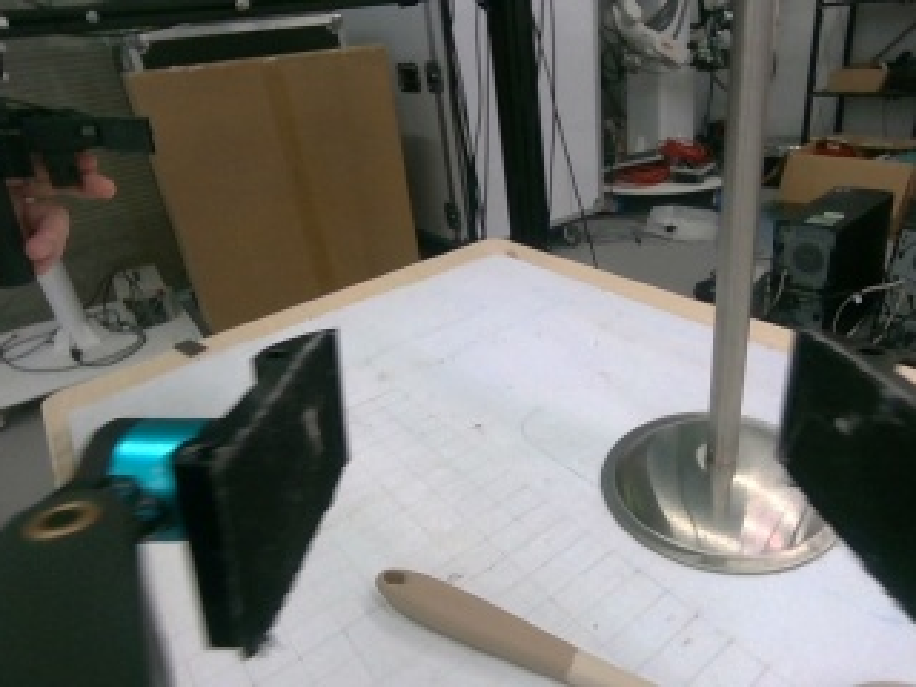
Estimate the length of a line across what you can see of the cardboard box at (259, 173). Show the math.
Physical size ~ 73.3 cm
Edges: (166, 205), (397, 128)
Apparent size = sqrt((397 - 166)**2 + (205 - 128)**2) = 243 px
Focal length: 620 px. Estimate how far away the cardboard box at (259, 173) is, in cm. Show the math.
Distance = focal length * physical size / apparent size = 620 * 73.3 / 243 = 187.0 cm
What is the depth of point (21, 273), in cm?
40.3
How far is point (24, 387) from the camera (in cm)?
186.3
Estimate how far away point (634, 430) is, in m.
0.45
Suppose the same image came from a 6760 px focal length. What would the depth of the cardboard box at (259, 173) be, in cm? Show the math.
Distance = focal length * physical size / apparent size = 6760 * 73.3 / 243 = 2039.1 cm
